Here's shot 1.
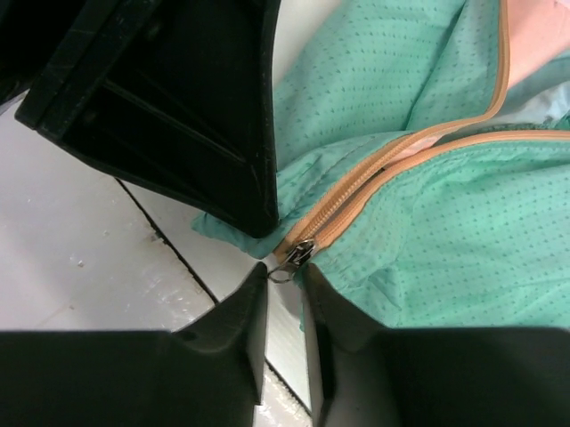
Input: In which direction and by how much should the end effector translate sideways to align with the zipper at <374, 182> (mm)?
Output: Right: 42mm
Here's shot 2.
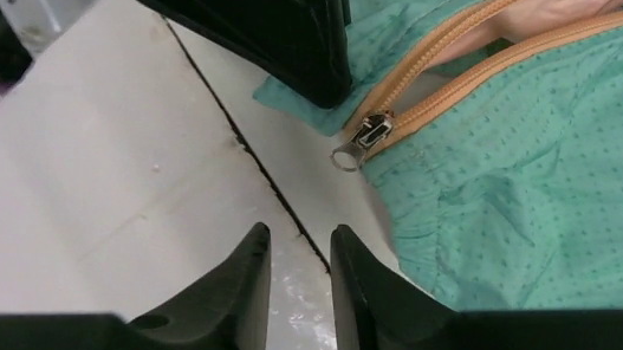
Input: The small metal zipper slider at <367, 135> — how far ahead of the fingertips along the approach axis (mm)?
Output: 27mm
